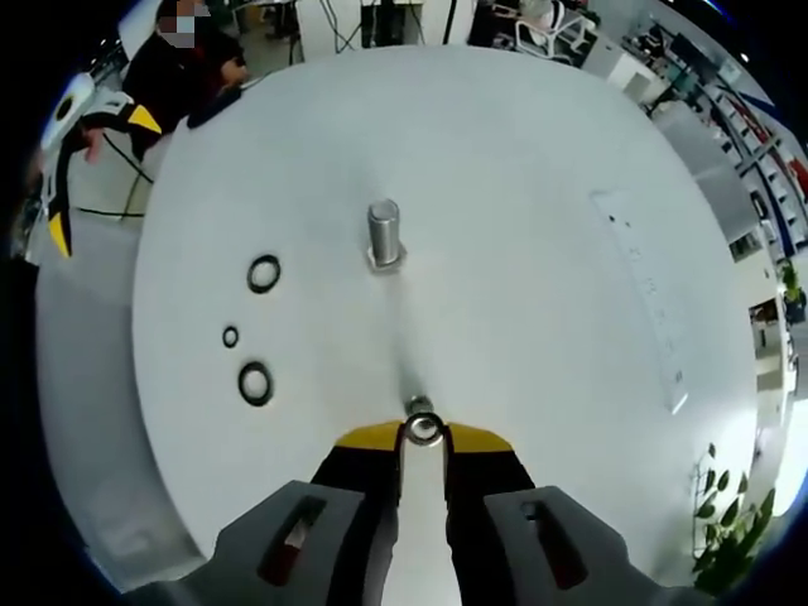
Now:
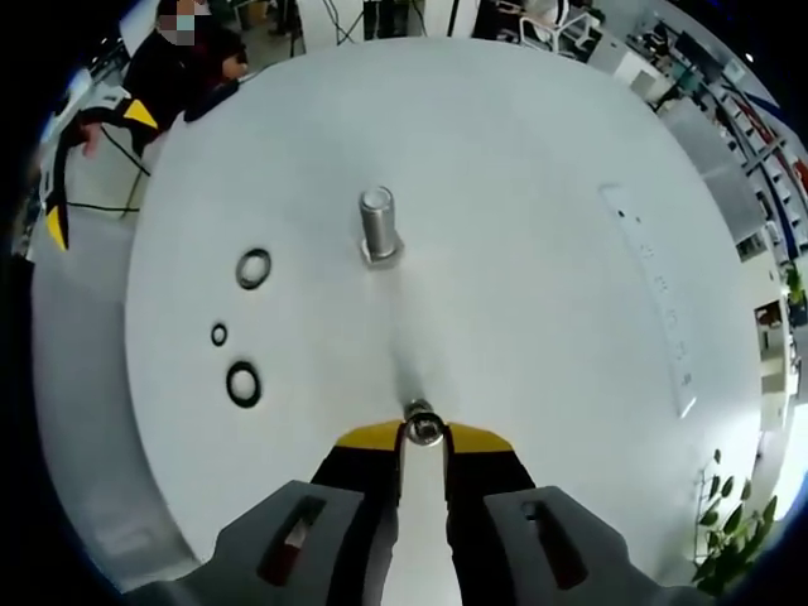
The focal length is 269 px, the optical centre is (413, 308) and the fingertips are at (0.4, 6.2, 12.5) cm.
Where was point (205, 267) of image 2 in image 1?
[214, 272]
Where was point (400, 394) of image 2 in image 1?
[402, 396]
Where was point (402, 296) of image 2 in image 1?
[404, 300]
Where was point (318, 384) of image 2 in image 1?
[327, 383]
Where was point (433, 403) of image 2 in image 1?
[433, 403]
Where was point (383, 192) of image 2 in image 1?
[390, 205]
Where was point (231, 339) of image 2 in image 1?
[242, 341]
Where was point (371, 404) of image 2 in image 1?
[373, 406]
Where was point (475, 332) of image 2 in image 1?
[471, 335]
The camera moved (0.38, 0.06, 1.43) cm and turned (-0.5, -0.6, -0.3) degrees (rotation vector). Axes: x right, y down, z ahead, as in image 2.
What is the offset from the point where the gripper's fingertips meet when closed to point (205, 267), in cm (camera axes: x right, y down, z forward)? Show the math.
Same point in image 1: (214, 272)
Lens distortion: too large to triangulate
Depth by eye ≈ 18.4 cm
Right of the camera ≈ -18.5 cm
Down from the camera ≈ -3.7 cm
Offset = (right, down, depth) − fingertips = (-18.5, -3.7, 18.4) − (0.4, 6.2, 12.5) = (-18.9, -9.9, 5.9) cm
Is that point where the fingertips would close? no
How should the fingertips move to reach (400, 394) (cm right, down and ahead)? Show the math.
Same point in image 1: (402, 396)
Lens distortion: small
Corrected for the turn = (402, 396) rotated by (0.5, 0.6, 0.3) degrees = (404, 393)
Disparity in x = 404 − 400 = 4 px, too small to triangulate
Depth by eye ≈ 17.2 cm
Right of the camera ≈ -0.8 cm
Down from the camera ≈ 5.7 cm
Offset = (right, down, depth) − fingertips = (-0.8, 5.7, 17.2) − (0.4, 6.2, 12.5) = (-1.2, -0.5, 4.7) cm
Is that point where the fingertips would close? no
